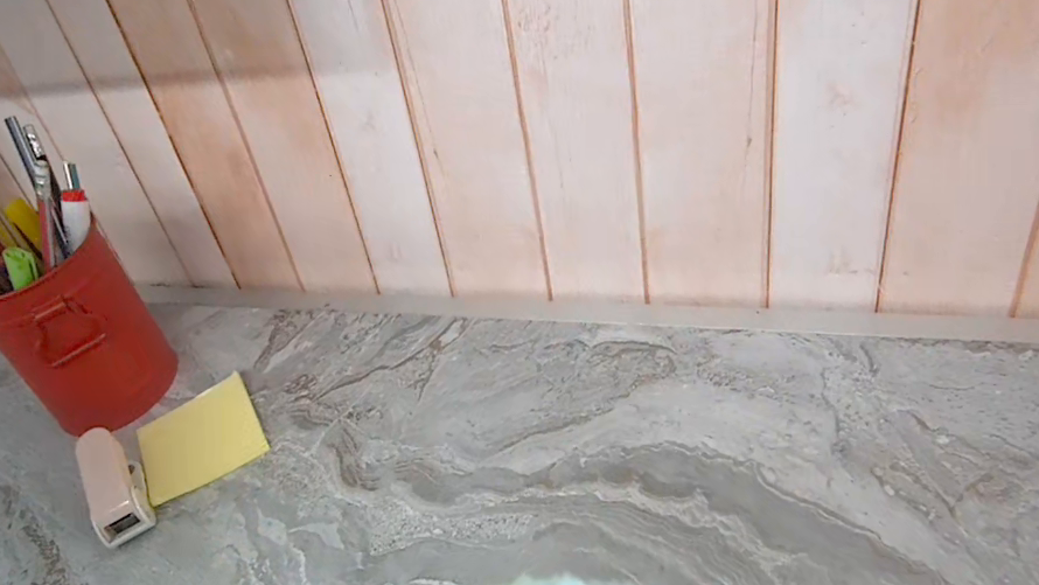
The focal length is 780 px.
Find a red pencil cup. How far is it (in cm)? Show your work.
Position in the image: (76, 332)
Edges: (39, 278), (125, 425)
Apparent span = √((125 − 39)² + (425 − 278)²) = 170 px
Real span ≈ 11.1 cm
Depth = focal length × real span / apparent span = 780 × 11.1 / 170 = 50.9 cm
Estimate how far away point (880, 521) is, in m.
0.367
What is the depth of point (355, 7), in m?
0.479
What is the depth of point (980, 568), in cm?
34.0
